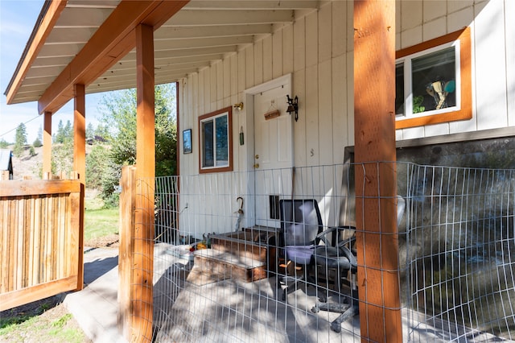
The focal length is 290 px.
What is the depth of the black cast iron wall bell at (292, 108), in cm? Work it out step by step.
Opposite edges: (296, 95), (296, 121)
Physical size ≈ 32.9 cm
Size in pixels = 121 - 95 = 26 px
Depth = focal length × physical size / size in pixels = 290 × 32.9 / 26 = 367.0 cm
